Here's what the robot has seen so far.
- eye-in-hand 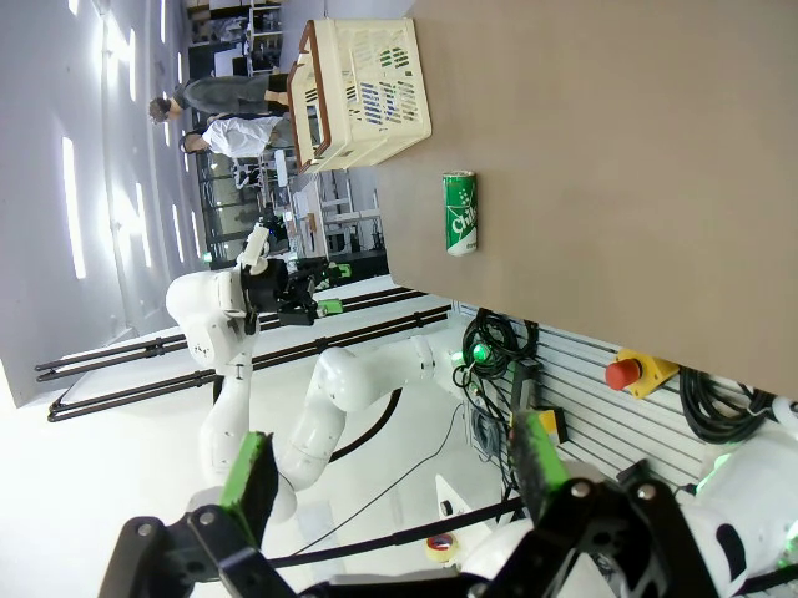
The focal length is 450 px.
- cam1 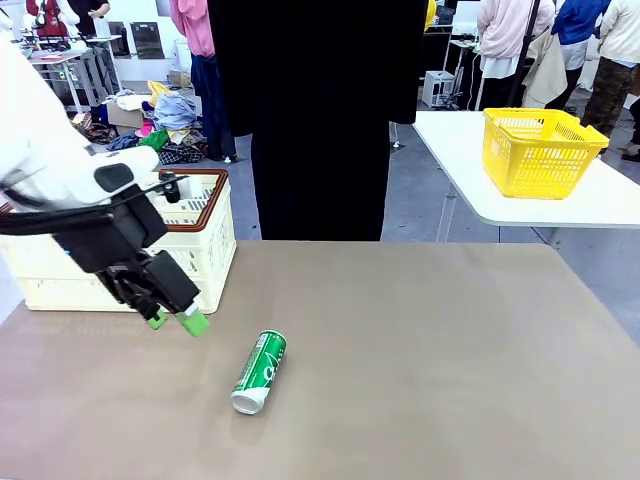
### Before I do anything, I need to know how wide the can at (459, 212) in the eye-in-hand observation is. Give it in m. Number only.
0.051

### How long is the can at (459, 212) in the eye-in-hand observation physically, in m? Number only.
0.138

